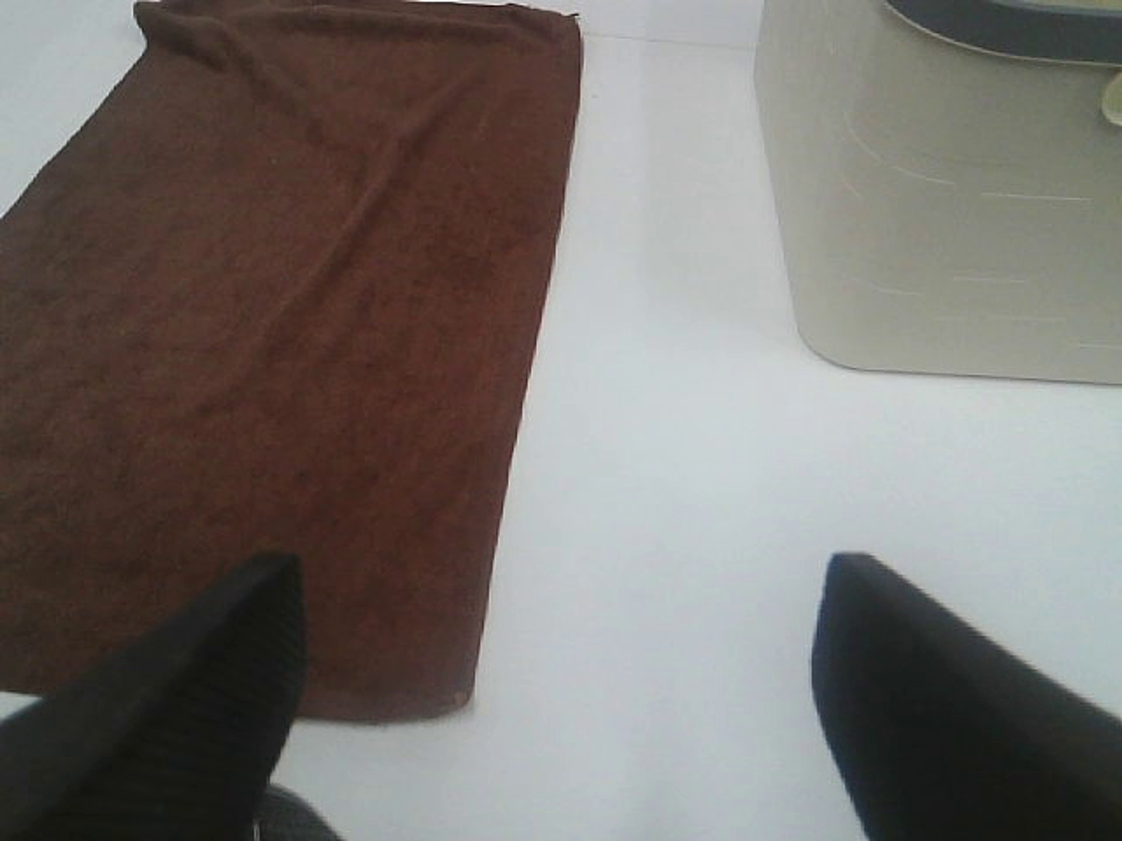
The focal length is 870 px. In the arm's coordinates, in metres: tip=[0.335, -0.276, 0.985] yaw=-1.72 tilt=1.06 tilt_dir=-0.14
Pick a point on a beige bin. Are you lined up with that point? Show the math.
Beige bin: at (944, 144)
Going straight down, the gripper lands: below the picture
Gap right in the picture ≈ 0.153 m
Gap up in the picture ≈ 0.239 m
Picture right, in the arm's axes = (cos(yaw), sin(yaw)) = (cos(-1.72), sin(-1.72)) = (-0.149, -0.989)
Picture up, in the arm's axes = (-sin(yaw), cos(yaw)) = (0.989, -0.149)
Move = gap right * picture right + gap up * picture up = 0.153 * (-0.149, -0.989) + 0.239 * (0.989, -0.149) = (0.214, -0.187) m
New position = tip + move = (0.335, -0.276) + (0.214, -0.187) = (0.549, -0.463) m
Distance to move = sqrt(0.214^2 + (-0.187)^2) = 0.284 m
Lined up (within 0.02 m)? 0.284 >= 0.02, so no
